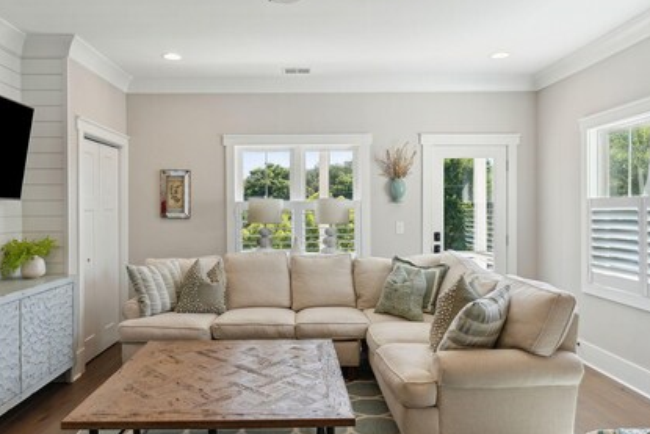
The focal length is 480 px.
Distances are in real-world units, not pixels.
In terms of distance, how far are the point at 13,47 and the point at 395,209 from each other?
3687 mm

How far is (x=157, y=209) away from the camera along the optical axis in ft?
16.2

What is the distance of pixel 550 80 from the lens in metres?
4.84

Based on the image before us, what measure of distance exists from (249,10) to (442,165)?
273 cm

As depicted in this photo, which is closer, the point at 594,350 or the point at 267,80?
the point at 594,350

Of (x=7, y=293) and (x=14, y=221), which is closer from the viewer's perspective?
(x=7, y=293)

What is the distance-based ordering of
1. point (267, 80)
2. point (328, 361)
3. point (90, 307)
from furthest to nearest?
point (267, 80), point (90, 307), point (328, 361)

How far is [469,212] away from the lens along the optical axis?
5.21m

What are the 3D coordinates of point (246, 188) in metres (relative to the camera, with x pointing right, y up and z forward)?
(-0.85, 0.30, 5.12)

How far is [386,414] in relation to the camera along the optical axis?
311 cm

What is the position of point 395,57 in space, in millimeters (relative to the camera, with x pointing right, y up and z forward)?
(621, 1434, 4365)

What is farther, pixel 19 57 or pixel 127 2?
pixel 19 57

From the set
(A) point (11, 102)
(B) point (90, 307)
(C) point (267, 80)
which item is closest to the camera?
(A) point (11, 102)

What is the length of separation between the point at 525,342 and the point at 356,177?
2.87 m

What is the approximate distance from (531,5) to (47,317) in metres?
3.92

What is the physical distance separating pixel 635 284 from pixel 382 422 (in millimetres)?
2226

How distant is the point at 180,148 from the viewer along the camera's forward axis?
498 cm

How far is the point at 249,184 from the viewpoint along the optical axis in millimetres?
5113

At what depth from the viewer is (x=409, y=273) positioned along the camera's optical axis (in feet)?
13.0

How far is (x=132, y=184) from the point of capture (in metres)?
4.93

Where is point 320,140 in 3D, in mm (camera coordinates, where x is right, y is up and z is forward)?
(-61, 802, 5036)

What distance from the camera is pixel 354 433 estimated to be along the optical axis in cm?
284

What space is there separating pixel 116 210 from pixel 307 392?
10.9 feet
